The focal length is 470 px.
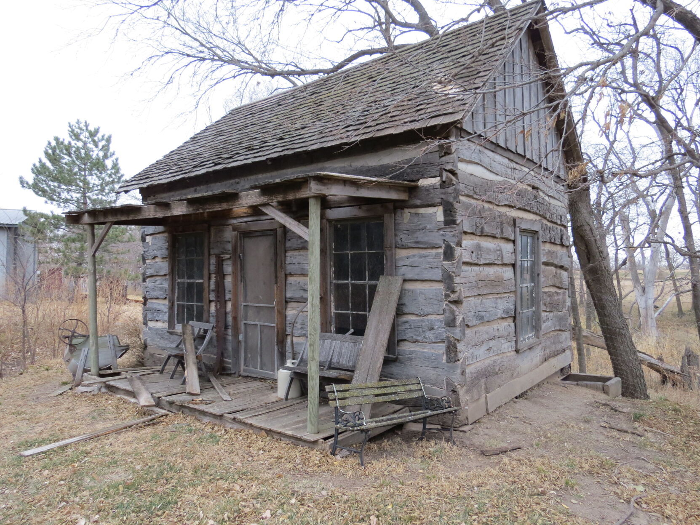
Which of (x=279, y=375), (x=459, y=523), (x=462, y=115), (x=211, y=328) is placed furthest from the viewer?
(x=211, y=328)

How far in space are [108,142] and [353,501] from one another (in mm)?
20890

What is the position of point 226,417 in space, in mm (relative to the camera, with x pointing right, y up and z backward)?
(-1356, -1700, -5148)

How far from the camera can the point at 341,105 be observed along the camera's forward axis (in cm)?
692

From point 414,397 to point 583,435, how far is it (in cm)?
197

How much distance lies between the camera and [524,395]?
22.0 ft

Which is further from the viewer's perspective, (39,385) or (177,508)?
(39,385)

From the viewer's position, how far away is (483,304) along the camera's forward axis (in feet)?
18.4

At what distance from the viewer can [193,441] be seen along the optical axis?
4816 mm

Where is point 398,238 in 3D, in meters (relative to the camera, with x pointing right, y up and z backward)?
(0.56, 0.28, -5.42)

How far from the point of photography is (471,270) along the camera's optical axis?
211 inches

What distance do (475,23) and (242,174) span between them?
4.25m

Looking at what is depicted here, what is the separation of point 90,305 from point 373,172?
495 centimetres

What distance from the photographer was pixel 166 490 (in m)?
3.74

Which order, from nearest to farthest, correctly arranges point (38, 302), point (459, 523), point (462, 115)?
point (459, 523) → point (462, 115) → point (38, 302)

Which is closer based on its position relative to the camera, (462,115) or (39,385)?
(462,115)

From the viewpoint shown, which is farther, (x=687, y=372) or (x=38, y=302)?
(x=38, y=302)

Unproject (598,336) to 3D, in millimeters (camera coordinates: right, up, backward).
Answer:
(5398, -1600, -10188)

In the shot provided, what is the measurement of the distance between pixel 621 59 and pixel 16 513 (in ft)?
21.1

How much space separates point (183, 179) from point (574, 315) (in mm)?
8657

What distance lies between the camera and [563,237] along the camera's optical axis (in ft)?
27.3

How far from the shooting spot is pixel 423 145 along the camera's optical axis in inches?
210

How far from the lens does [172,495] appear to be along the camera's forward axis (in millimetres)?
3664
